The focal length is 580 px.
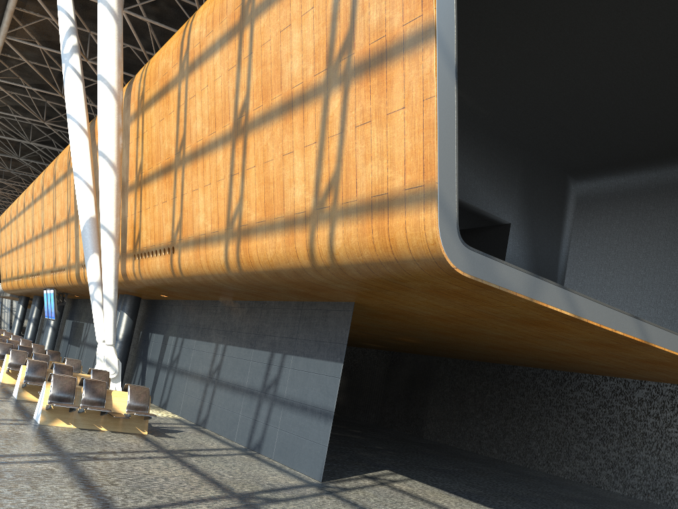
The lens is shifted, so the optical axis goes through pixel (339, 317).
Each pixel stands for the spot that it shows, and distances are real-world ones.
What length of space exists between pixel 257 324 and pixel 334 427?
27.9 feet

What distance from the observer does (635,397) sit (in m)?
16.3

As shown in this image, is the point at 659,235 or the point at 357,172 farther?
the point at 659,235

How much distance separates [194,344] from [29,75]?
32292 millimetres

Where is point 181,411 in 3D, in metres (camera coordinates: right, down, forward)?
(-4.02, 2.37, 14.85)

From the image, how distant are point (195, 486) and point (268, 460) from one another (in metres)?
3.21

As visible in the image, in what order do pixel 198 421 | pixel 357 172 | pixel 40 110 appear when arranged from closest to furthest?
1. pixel 357 172
2. pixel 198 421
3. pixel 40 110

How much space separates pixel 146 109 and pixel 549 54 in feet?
28.0

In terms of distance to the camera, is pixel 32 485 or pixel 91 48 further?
pixel 91 48

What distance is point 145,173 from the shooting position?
13.3m

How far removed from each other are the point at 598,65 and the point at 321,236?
736 cm

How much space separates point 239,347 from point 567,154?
10119 millimetres

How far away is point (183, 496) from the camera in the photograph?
7.04 meters

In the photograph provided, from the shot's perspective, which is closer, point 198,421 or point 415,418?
point 198,421

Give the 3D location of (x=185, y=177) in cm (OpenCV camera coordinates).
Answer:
(-300, -272, 1136)

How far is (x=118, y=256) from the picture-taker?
14.7 m

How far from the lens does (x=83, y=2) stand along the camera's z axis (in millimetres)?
28333

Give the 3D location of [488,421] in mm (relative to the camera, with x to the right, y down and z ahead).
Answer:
(5174, 3558, 20138)

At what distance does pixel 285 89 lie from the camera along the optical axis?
8162 mm

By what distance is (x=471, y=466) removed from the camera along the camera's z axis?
1601 cm

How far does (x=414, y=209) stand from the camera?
6145 mm

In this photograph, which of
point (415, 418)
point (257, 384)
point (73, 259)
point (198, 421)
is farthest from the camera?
point (415, 418)

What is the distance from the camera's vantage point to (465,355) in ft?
57.1
